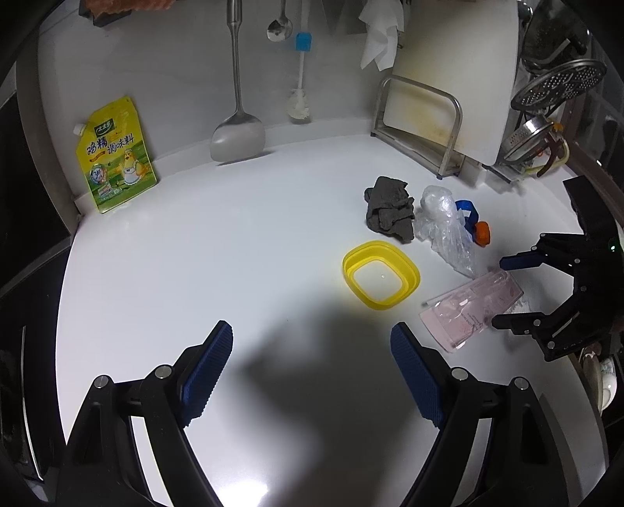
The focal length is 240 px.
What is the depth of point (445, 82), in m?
0.294
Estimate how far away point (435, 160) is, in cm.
40.1
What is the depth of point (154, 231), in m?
0.269
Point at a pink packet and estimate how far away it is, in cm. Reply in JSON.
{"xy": [460, 314], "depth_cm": 21.3}
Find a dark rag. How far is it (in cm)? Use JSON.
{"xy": [390, 204], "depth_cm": 26.5}
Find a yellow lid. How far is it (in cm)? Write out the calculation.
Pixel: (373, 250)
Endpoints: (357, 247), (402, 300)
Span in the image = √((402 − 357)² + (300 − 247)²) = 70 px
Physical span ≈ 7.2 cm
Depth = focal length × physical span ÷ span in the image = 240 × 7.2 ÷ 70 = 24.7 cm
